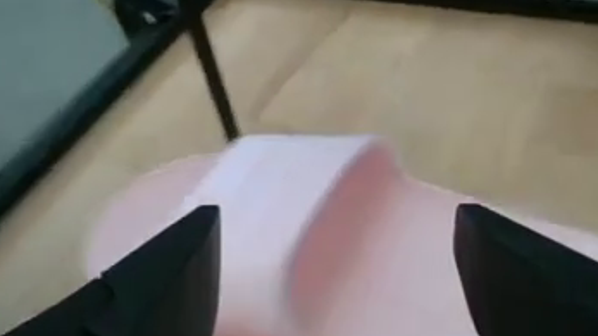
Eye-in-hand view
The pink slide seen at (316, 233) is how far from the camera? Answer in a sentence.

The pink slide seen at (316, 233) has a depth from the camera of 0.206 m.

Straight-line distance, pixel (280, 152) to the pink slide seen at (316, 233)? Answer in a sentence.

The distance from pixel (280, 152) to the pink slide seen at (316, 233) is 0.040 m.

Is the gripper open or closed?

Open

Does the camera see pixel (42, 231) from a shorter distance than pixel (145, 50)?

Yes

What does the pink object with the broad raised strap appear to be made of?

Soft plastic, foam or rubber

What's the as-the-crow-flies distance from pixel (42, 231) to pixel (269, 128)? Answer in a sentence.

Going straight from pixel (42, 231) to pixel (269, 128) covers 0.161 m.

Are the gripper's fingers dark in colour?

Yes

